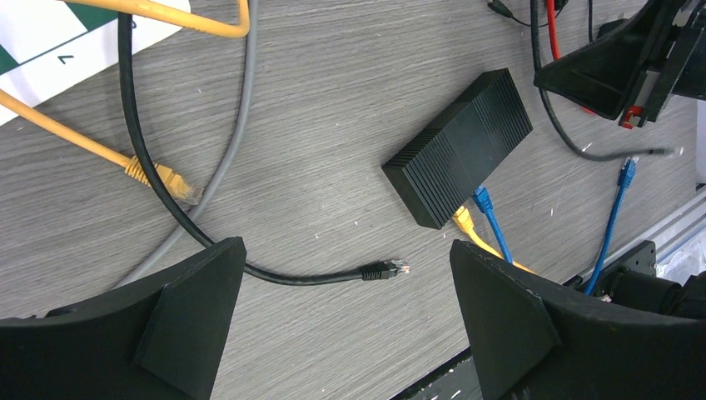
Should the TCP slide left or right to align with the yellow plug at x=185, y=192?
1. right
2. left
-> 2. left
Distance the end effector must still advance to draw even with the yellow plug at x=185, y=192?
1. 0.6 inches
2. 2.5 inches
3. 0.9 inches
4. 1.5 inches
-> 2. 2.5 inches
